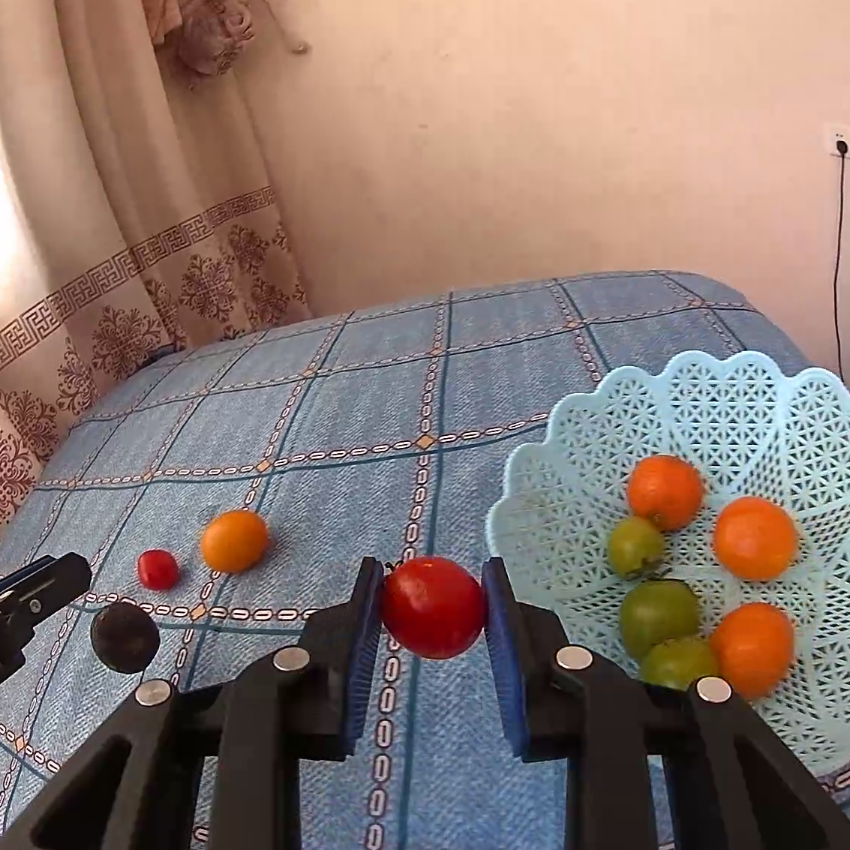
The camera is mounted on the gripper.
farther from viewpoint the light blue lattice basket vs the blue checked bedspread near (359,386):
blue checked bedspread
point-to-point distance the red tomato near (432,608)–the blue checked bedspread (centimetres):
30
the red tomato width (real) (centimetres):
3
